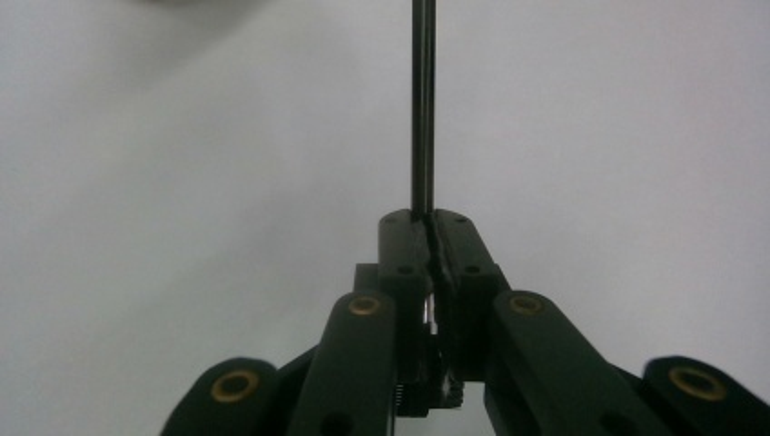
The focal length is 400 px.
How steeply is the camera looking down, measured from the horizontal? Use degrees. 71
